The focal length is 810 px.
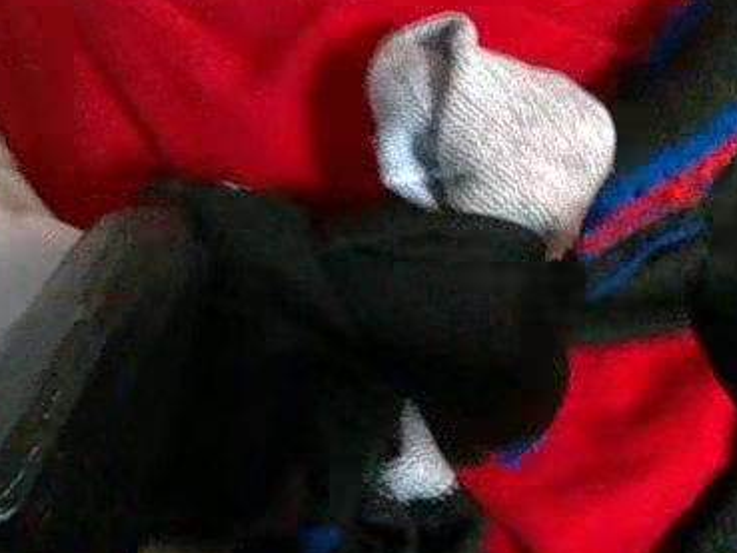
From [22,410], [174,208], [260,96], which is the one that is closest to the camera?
[22,410]

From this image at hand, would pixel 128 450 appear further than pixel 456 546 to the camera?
No

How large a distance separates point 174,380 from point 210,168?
0.178 ft

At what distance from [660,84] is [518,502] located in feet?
0.23

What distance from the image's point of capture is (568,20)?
0.16 metres

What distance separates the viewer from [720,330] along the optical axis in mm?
99

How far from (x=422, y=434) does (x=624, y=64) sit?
0.08 m

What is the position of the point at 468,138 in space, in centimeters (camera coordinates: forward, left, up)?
(10.4, -1.3, 1.8)

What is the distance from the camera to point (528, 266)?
0.352 feet

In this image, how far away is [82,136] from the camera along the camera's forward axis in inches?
5.34

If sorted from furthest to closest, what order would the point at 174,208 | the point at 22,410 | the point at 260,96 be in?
the point at 260,96 → the point at 174,208 → the point at 22,410

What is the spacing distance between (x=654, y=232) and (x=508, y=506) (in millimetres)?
47

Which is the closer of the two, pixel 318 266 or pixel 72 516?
pixel 72 516

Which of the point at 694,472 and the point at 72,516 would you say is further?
the point at 694,472

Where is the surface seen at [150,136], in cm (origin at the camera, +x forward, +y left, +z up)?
(13.3, 3.6, 2.3)

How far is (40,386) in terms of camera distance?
0.07 m

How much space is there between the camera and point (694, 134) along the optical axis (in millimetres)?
125

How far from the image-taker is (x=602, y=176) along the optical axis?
116mm

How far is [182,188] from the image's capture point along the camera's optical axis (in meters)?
0.11

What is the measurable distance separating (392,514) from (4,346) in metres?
0.06

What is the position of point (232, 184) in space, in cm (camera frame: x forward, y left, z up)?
(12.2, 2.1, 1.4)

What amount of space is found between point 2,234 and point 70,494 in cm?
7.2

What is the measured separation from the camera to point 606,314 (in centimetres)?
11.7
